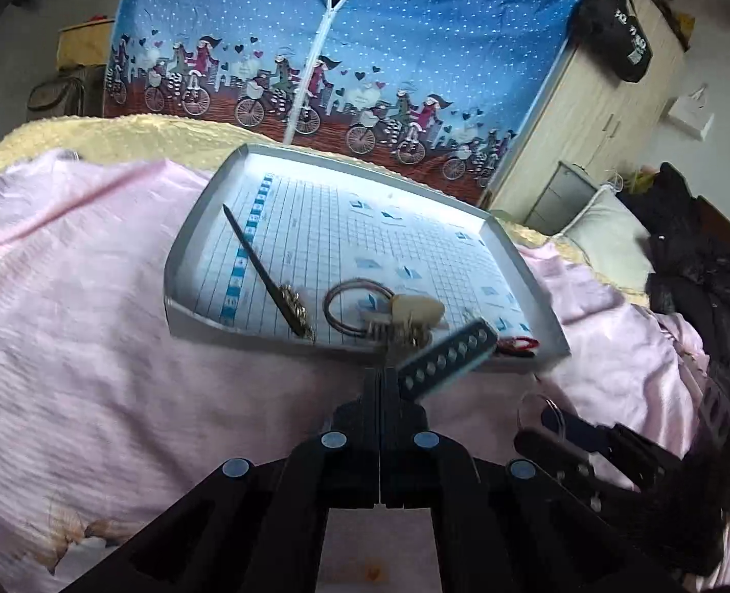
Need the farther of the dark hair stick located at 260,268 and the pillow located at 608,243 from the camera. The pillow
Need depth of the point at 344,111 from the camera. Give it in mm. 828 mm
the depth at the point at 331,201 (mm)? 333 mm
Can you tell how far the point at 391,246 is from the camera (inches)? 12.7 in
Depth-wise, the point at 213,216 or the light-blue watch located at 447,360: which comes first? The light-blue watch located at 447,360
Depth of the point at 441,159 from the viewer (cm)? 98.1 cm
